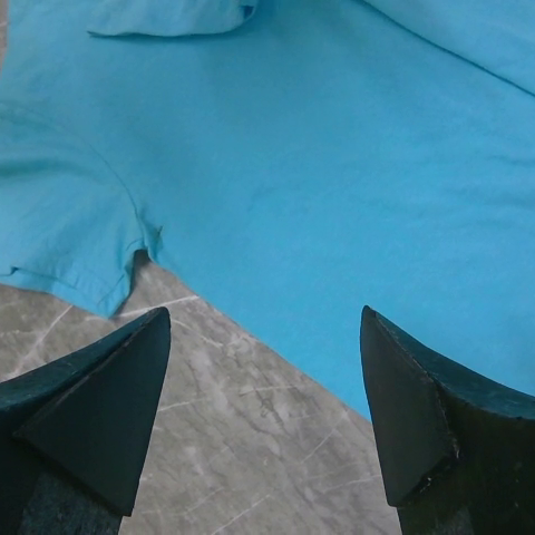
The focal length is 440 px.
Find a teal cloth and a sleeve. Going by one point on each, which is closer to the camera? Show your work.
Teal cloth: at (326, 158), depth ≈ 30.6 cm
Sleeve: at (60, 234), depth ≈ 35.8 cm
Compare the depths: 30.6 < 35.8
Closer to the camera: teal cloth
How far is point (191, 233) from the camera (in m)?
0.330
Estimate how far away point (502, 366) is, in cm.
27.0
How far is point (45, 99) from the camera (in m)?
0.373
